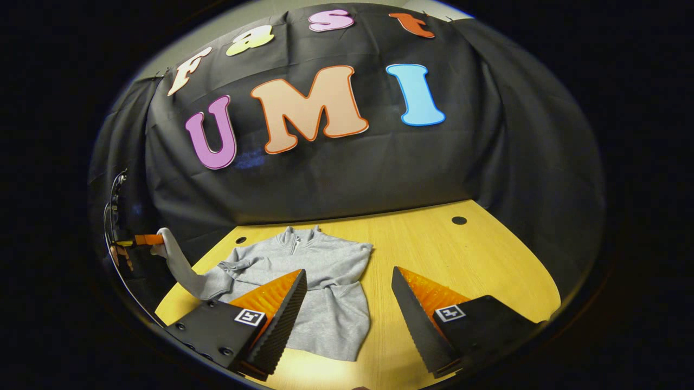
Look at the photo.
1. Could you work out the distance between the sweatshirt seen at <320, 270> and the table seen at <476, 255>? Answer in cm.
The sweatshirt seen at <320, 270> and the table seen at <476, 255> sit about 41.8 cm from each other.
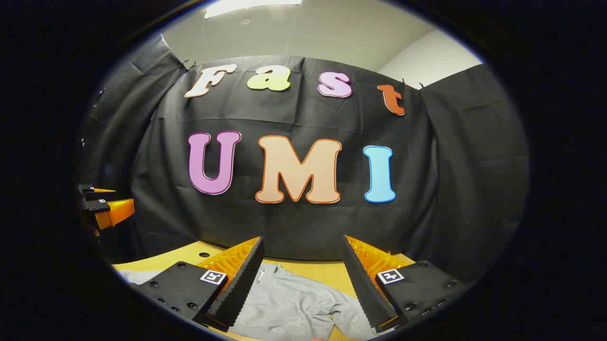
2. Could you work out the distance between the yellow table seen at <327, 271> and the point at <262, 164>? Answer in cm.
The yellow table seen at <327, 271> and the point at <262, 164> sit about 63.4 cm from each other.
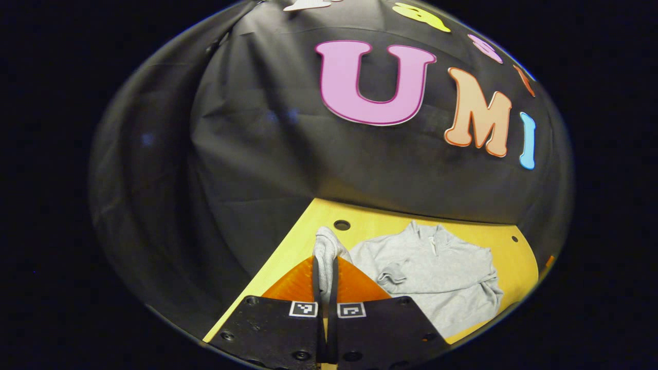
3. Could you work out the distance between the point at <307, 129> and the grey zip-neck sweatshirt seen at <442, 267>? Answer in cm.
The point at <307, 129> and the grey zip-neck sweatshirt seen at <442, 267> sit about 55.8 cm from each other.
